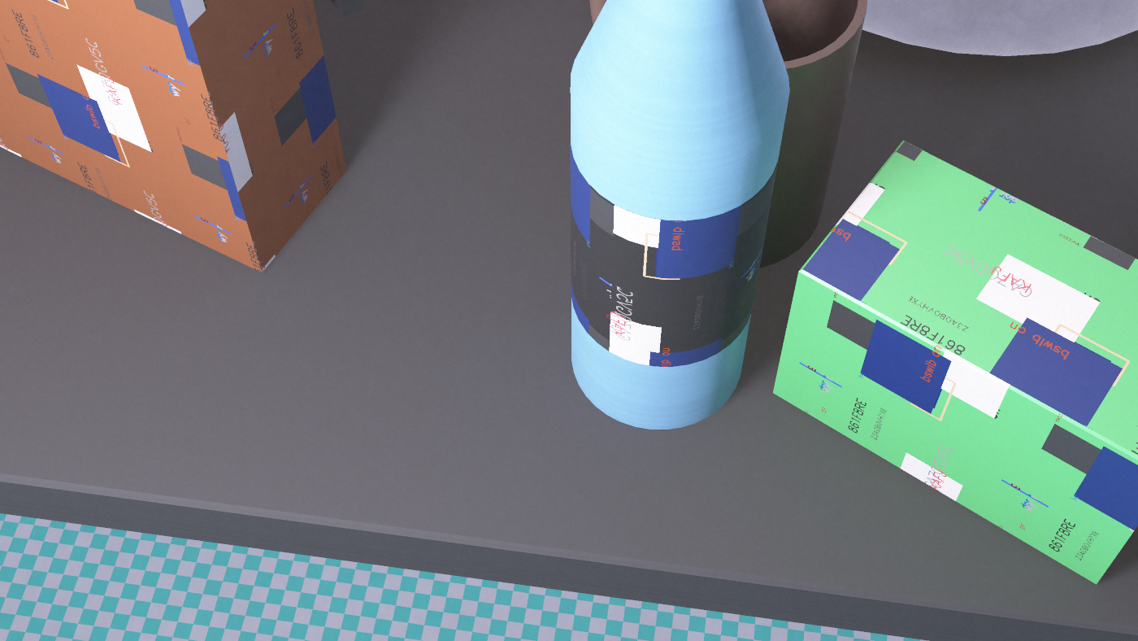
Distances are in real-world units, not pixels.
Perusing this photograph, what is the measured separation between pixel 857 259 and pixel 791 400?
0.071 meters

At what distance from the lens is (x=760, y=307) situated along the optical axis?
53.0 cm

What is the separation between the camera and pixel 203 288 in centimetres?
53.6

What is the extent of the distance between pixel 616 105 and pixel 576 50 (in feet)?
0.735

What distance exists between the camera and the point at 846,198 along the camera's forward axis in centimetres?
55.8

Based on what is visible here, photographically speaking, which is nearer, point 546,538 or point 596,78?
point 596,78

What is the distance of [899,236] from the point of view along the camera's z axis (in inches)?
17.97

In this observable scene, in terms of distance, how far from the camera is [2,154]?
572 millimetres

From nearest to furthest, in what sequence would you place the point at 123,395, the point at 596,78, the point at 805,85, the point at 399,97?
1. the point at 596,78
2. the point at 805,85
3. the point at 123,395
4. the point at 399,97

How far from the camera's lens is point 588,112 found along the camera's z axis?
0.394m

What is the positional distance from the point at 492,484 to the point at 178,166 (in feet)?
0.505

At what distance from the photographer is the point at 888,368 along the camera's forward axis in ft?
1.497

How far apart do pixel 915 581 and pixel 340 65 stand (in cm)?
30.3

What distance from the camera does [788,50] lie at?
53.3 cm

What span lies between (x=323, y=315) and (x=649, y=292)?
0.476ft

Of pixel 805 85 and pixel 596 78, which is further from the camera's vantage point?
pixel 805 85

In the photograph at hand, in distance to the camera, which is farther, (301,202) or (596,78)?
(301,202)

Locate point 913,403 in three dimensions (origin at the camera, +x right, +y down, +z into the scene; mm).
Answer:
(107, 26, 461)

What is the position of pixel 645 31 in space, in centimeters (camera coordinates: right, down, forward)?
(1.9, -7.2, 36.9)

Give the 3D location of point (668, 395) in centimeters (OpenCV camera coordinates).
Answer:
(3.3, 2.5, 48.3)

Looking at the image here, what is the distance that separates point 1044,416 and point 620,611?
107.8 cm

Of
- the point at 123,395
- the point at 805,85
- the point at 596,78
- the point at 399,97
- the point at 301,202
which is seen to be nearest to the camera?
the point at 596,78

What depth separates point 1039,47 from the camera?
58.1 centimetres
